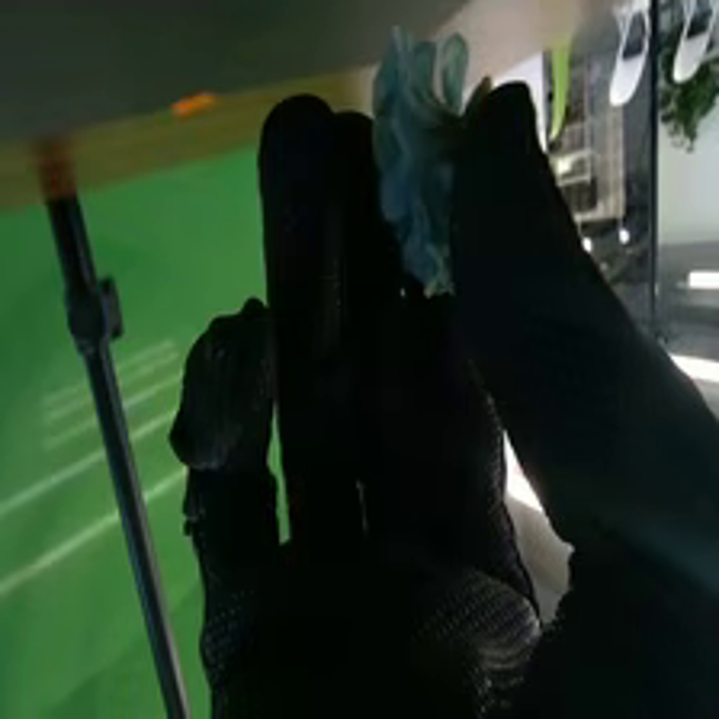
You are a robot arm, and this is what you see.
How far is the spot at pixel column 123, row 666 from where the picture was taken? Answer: approx. 1.084 m
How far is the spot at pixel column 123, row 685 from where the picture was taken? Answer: approx. 1.087 m
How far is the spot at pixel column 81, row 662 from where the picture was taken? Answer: approx. 1.022 m
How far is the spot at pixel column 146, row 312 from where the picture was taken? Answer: approx. 1.046 m
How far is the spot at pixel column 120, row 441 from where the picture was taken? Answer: approx. 0.320 m
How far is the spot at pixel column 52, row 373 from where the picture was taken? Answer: approx. 0.942 m
